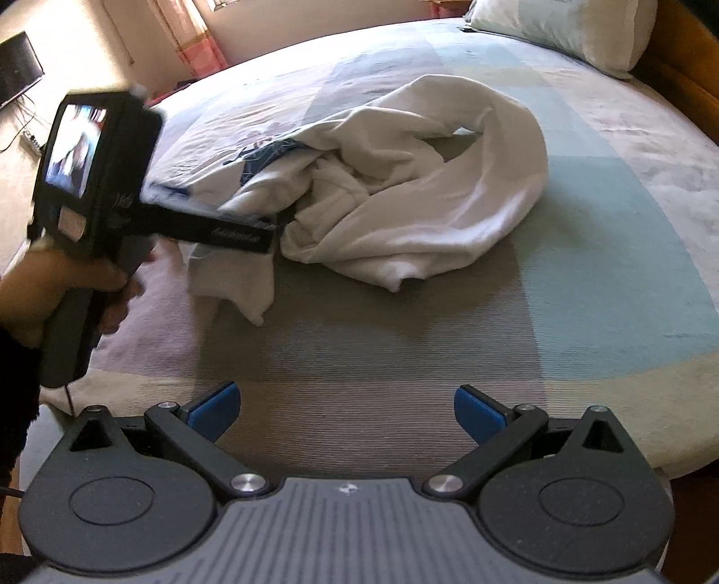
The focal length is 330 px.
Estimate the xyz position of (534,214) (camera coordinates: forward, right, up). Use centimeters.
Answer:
(24.7, 15.7, 8.1)

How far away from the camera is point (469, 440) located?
16.9cm

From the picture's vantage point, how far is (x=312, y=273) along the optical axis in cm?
27.0

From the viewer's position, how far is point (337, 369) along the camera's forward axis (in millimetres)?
217

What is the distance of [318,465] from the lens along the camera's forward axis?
7.30 inches

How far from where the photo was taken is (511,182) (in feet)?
0.852

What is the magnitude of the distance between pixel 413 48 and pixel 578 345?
83.7 centimetres

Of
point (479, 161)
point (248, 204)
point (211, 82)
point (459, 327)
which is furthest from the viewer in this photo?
point (211, 82)

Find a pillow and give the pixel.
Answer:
(561, 27)

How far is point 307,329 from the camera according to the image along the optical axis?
240mm

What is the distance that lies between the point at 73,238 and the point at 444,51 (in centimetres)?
81.2

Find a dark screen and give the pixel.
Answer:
[17,67]

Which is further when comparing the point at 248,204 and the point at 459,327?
the point at 248,204

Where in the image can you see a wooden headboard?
(683, 76)

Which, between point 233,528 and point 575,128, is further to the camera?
point 575,128

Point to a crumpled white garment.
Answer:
(427, 179)

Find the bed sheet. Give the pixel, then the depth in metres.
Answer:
[606,269], 0.200 metres

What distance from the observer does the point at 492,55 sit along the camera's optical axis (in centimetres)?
52.9

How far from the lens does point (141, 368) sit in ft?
0.867

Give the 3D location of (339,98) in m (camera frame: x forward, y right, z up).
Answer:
(0.499, -0.018, 0.367)

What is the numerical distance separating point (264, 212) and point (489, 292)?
18.3cm

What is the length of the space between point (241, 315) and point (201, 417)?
17.6 centimetres
